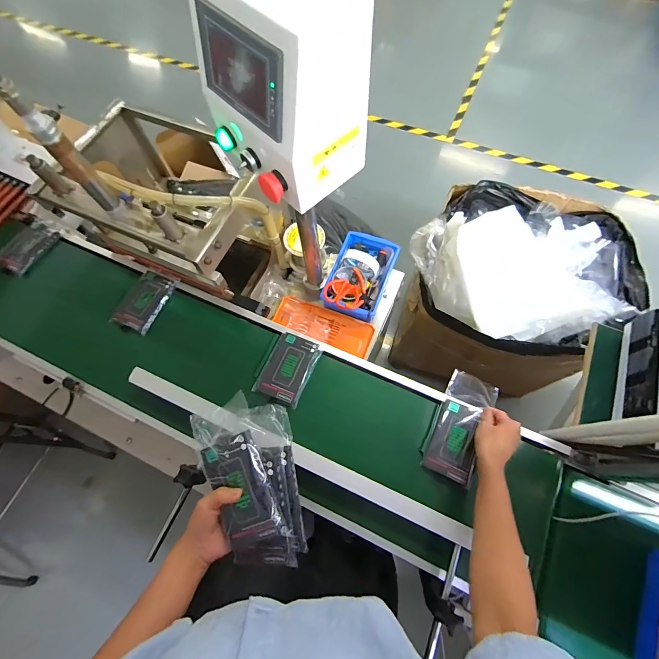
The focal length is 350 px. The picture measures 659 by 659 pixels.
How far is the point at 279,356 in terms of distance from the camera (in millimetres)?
706

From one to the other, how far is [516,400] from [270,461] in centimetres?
101.4

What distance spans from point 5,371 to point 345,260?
79.9 cm

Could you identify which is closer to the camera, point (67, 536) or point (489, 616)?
point (489, 616)

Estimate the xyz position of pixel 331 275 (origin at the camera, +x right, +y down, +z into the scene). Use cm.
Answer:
(0.4, -12.7, 81.2)

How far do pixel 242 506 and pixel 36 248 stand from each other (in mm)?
782

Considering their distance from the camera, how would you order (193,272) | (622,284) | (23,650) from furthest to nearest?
(23,650) → (622,284) → (193,272)

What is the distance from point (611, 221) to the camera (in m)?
1.041

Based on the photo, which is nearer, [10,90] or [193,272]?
[10,90]

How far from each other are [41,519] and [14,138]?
4.049 feet

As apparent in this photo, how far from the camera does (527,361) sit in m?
1.057

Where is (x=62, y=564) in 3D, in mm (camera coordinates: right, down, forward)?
(-939, 829, 1220)

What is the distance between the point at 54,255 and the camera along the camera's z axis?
1.216 metres

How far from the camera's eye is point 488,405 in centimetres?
63.2

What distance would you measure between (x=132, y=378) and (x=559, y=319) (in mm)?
1054

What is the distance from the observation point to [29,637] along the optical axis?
1.109 metres

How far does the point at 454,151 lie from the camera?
191.2 centimetres

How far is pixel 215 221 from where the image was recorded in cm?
60.5

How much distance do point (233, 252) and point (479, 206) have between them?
811mm

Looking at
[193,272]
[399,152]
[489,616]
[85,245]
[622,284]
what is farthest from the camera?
[399,152]

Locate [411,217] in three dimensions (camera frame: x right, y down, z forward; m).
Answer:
(0.501, -0.682, 2.108)

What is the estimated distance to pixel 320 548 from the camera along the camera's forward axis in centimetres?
56.1

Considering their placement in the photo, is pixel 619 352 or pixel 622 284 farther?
pixel 622 284
